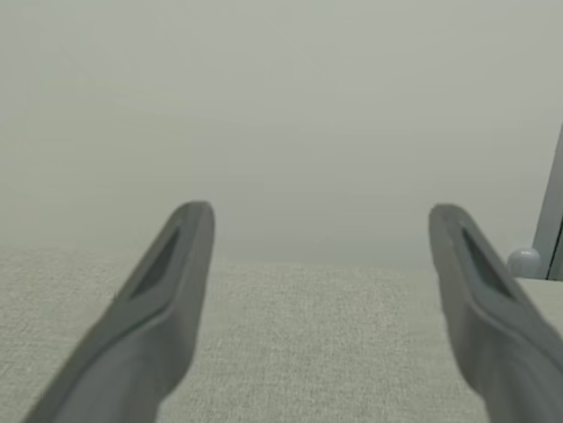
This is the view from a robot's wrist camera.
foreground pick, the point at (134, 382) vs the point at (266, 6) ... point at (134, 382)
the point at (461, 74) depth (centimeters) ... 61.6
the point at (245, 232) depth (centimeters) ... 74.5
the point at (309, 208) camera range (centimeters) ... 71.7
lens-to-point at (399, 191) distance (centimeters) ... 68.8
depth to the point at (395, 220) (centimeters) ... 70.7
distance the point at (395, 220) to the point at (309, 208) (centimeters) ... 10.9
